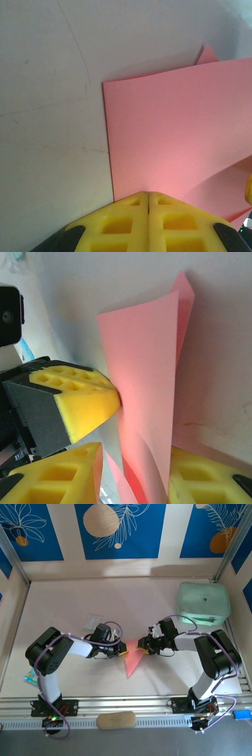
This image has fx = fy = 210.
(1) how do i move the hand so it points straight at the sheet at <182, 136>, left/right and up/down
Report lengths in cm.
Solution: 1.6 cm right, 2.5 cm up.
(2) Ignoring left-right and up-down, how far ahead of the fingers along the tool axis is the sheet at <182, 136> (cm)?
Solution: Roughly 1.6 cm.
